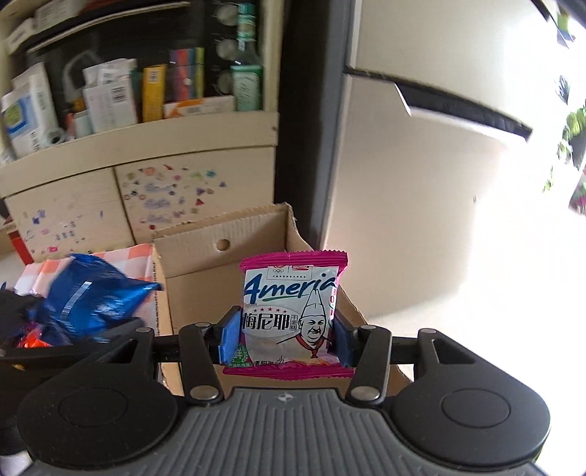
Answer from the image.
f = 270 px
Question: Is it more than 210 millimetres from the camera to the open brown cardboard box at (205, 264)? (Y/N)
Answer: Y.

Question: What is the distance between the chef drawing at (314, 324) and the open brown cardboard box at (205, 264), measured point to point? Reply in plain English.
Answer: 277 millimetres

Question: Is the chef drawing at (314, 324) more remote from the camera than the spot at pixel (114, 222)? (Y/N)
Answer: N.

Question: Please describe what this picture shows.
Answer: A black gripper holds a pink and white packet in front of an open brown box, with a cabinet holding various items and a refrigerator in the background.

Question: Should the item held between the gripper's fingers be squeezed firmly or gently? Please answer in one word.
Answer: Gently

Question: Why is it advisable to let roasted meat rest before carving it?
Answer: Resting allows the meat to retain more of its juices when it is carved.

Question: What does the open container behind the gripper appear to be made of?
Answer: Brown cardboard

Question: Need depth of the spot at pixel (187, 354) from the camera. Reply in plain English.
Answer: Its depth is about 74 millimetres.

